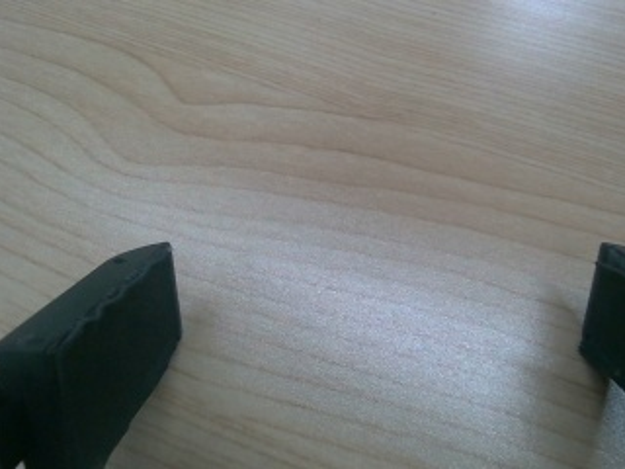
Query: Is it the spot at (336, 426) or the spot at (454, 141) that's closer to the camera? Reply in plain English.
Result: For the spot at (336, 426) versus the spot at (454, 141), closer to the camera is the spot at (336, 426).
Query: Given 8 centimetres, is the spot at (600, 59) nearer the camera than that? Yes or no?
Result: No
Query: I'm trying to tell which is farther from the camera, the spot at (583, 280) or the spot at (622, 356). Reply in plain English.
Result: Seen from the camera, of the spot at (583, 280) and the spot at (622, 356) the further one is the spot at (583, 280).
